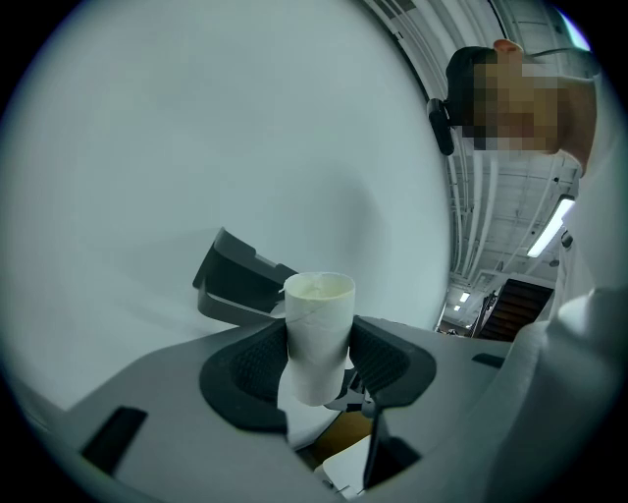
Question: I want to know how far point (419, 159) is from the camera. (in centimetres) Round it. Tell me briefly.
Answer: 58 cm.

Question: Out of the bare tube at (319, 334) and point (388, 374), which one is the farther away? Tell me briefly.
Answer: The bare tube at (319, 334) is further away.

Question: Find how much deeper point (367, 300) is than point (220, 139) in this image. (in centimetres) Round it. Tell me briefly.
Answer: I'd say 30 cm.

Question: Is it the case that point (444, 246) is closer to the camera than point (452, 224)? Return a boolean.
Answer: true

Question: What is the depth value of point (254, 230)? (in centimetres) Round it. Tell me briefly.
Answer: Its depth is about 22 cm.

